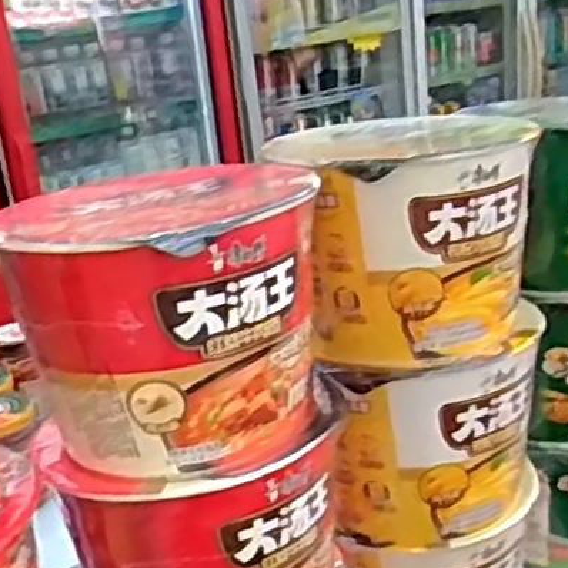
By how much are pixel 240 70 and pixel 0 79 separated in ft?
2.257

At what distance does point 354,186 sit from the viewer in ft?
1.431

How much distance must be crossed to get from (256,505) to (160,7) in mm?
2456

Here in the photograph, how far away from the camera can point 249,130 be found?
8.983ft

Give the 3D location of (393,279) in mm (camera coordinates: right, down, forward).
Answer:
(54, -2, 452)

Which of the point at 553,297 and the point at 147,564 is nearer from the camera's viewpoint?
the point at 147,564

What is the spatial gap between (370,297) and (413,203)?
5.3 cm

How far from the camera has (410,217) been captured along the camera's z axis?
0.440 m

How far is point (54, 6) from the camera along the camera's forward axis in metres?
2.461

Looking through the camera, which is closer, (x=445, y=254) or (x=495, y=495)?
(x=445, y=254)

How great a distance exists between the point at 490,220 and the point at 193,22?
2340mm

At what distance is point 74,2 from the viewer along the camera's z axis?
2489 mm

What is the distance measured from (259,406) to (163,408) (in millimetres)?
41

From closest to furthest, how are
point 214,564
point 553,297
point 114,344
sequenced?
point 114,344, point 214,564, point 553,297

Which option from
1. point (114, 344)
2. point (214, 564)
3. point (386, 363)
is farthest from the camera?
point (386, 363)

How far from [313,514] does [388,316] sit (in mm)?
104

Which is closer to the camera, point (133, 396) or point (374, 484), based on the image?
point (133, 396)

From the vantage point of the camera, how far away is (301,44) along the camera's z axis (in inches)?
113.24

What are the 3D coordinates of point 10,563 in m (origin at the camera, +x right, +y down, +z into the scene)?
(-0.107, 0.110, 0.370)

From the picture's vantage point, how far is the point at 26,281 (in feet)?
1.254

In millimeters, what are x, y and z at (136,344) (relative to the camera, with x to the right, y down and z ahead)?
(-57, 24, 366)

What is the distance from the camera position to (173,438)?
1.259 feet

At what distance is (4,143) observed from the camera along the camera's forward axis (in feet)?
7.804
